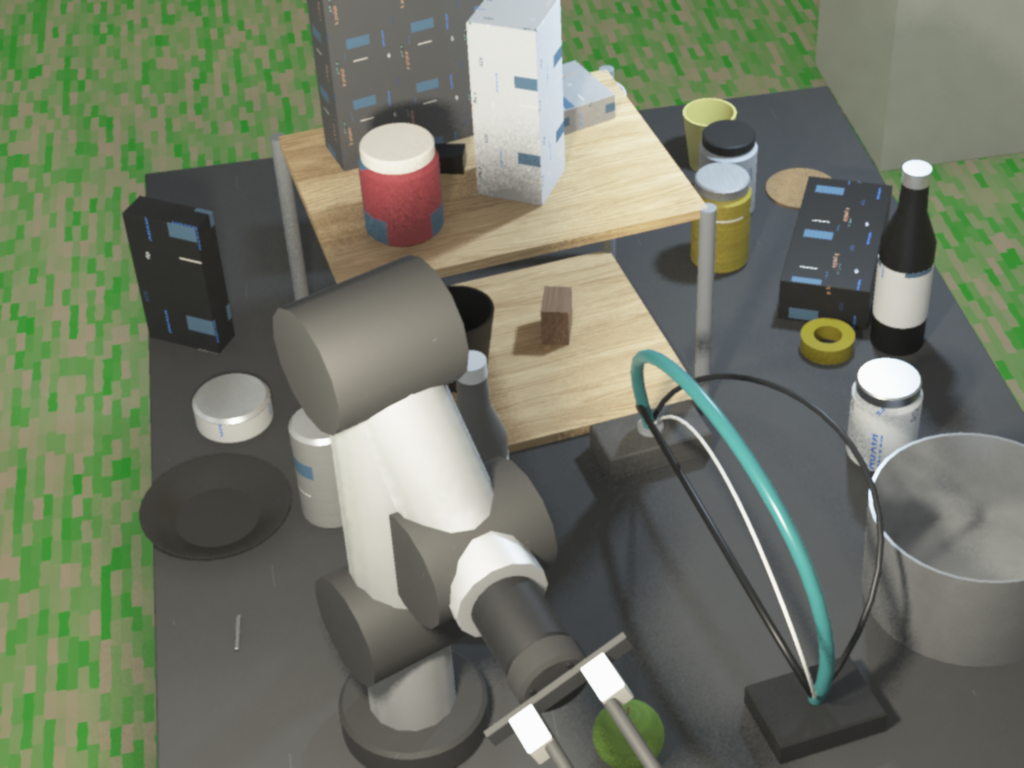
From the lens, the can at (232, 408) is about 1.93 meters away.
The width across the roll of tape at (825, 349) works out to 0.06 meters.
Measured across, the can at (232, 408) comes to 0.08 meters.
